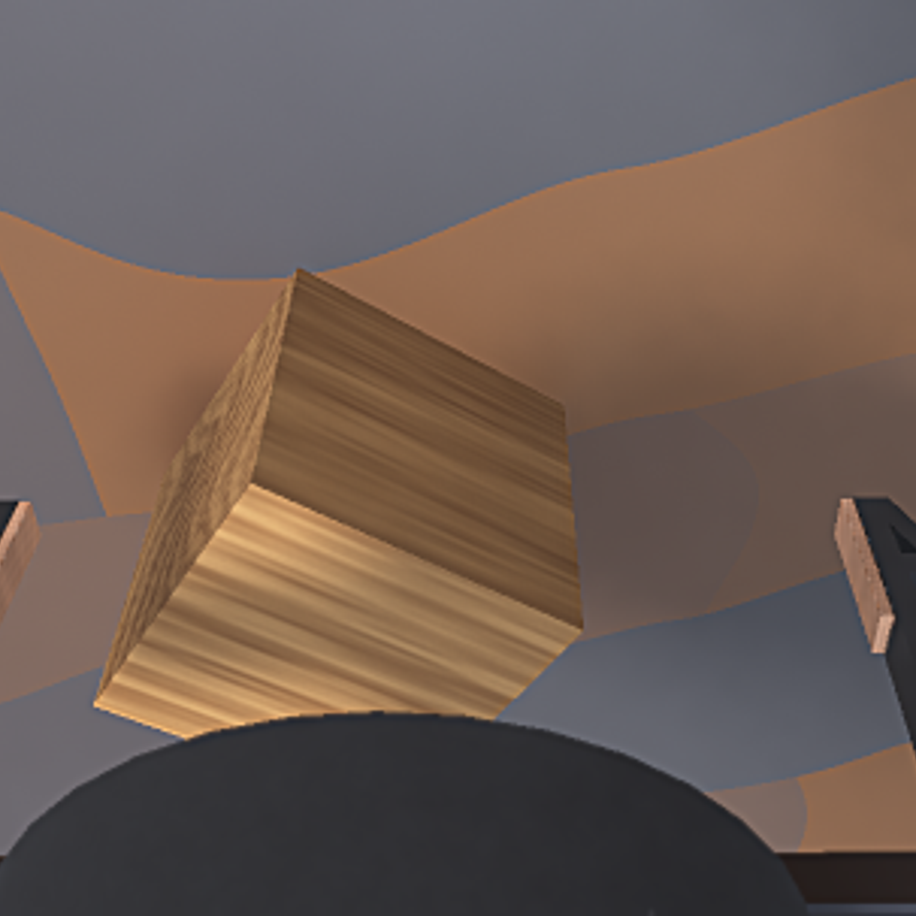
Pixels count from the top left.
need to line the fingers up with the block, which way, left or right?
Left.
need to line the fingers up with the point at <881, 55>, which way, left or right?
Right.
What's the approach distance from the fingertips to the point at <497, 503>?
0.7 in.
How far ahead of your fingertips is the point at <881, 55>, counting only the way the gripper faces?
2.0 in.
